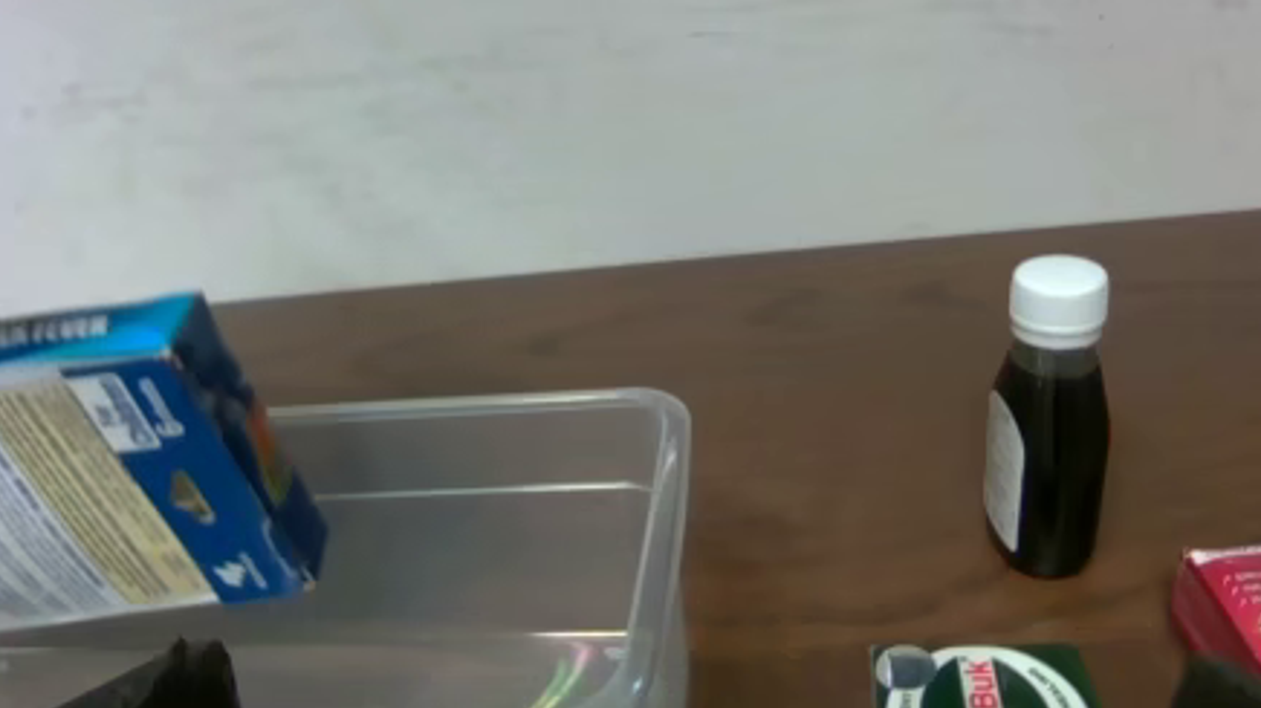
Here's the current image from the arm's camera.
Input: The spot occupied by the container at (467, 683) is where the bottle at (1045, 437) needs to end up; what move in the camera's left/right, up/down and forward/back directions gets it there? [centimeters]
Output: Left: 19.5 cm, down: 8.7 cm, forward: 1.6 cm
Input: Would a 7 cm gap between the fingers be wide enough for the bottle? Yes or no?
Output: Yes
